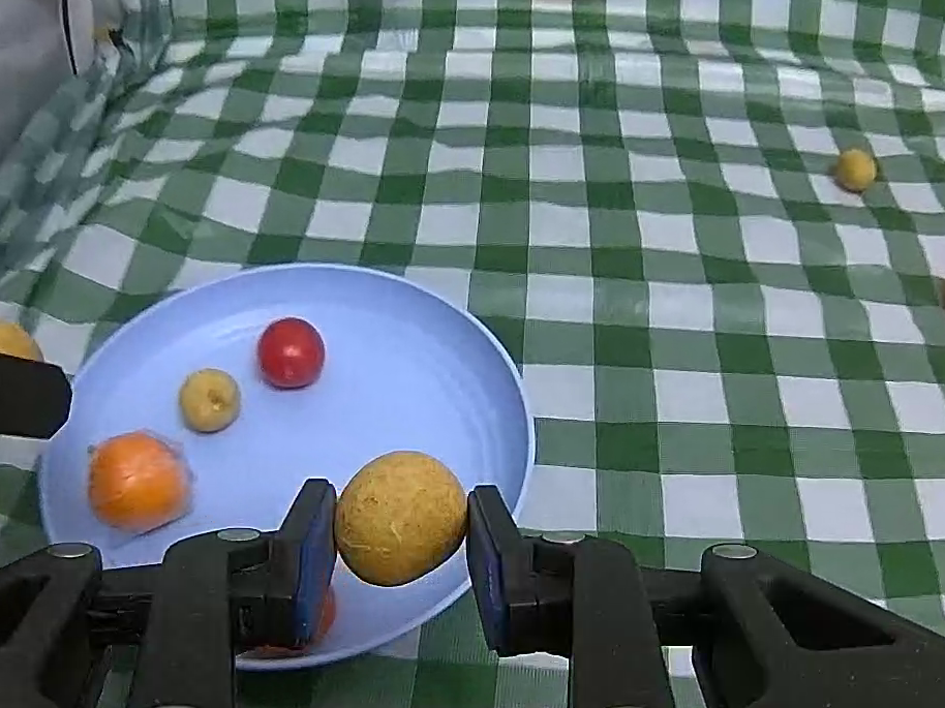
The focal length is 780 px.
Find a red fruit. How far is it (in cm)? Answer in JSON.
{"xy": [292, 352], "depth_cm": 32.8}
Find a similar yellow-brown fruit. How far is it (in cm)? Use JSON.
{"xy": [400, 523], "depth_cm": 13.2}
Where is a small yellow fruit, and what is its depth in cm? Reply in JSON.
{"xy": [855, 168], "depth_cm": 41.6}
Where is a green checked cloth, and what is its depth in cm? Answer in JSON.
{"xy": [721, 456], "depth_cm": 30.2}
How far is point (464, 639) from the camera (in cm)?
25.1
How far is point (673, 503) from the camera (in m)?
0.29
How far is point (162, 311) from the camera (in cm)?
34.8
